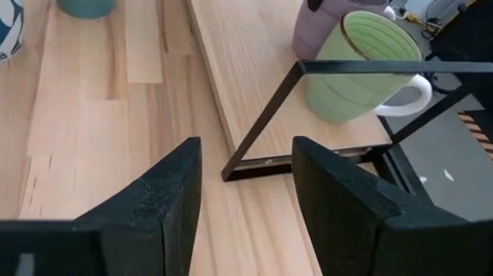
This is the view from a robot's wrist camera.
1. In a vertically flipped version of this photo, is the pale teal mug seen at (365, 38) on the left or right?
Right
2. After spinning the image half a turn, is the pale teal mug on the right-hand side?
No
